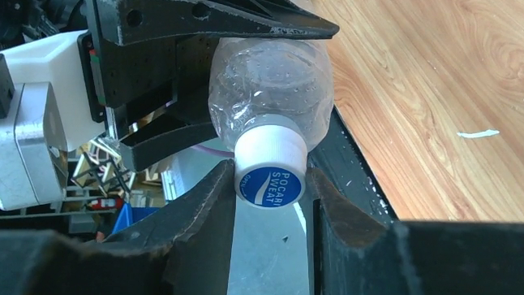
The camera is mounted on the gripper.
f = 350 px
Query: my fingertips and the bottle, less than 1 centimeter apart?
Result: No
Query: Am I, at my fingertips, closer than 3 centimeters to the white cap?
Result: Yes
